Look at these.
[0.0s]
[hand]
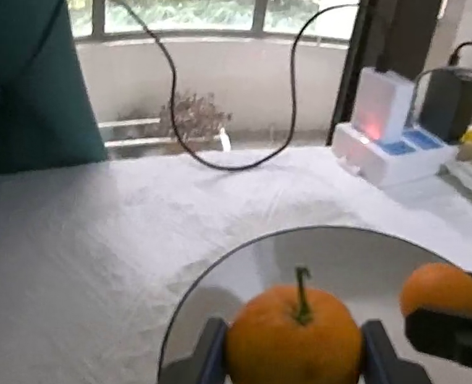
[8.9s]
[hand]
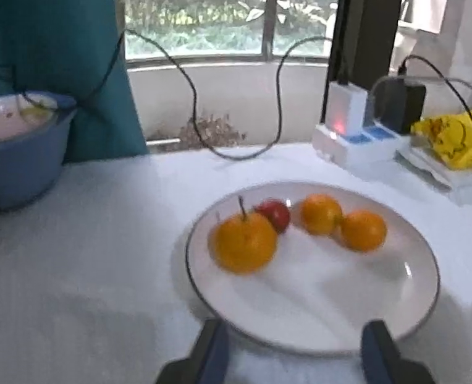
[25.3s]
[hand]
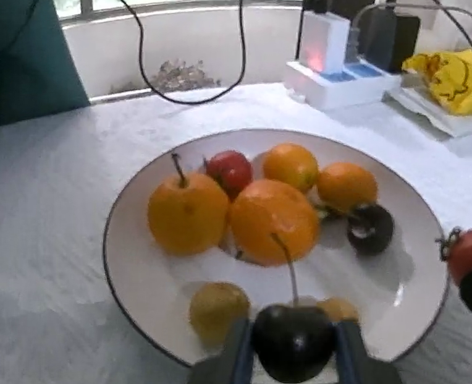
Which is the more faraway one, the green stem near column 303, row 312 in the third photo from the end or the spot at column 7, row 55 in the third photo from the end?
the spot at column 7, row 55 in the third photo from the end
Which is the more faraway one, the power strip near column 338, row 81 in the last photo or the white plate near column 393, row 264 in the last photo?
the power strip
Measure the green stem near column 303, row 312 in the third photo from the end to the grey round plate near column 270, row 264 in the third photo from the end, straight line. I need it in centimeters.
approximately 8.8cm
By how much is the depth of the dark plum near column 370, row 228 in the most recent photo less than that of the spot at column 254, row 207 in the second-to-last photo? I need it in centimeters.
11.5cm
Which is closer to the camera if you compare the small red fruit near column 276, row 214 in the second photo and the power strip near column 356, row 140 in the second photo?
the small red fruit
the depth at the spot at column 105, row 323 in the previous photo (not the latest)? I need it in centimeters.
approximately 22.5cm
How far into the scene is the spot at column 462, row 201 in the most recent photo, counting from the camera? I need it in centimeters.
approximately 24.7cm
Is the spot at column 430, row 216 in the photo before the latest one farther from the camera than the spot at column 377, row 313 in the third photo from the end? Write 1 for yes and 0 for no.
1
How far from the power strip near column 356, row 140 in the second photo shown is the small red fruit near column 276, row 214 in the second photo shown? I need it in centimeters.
approximately 19.0cm
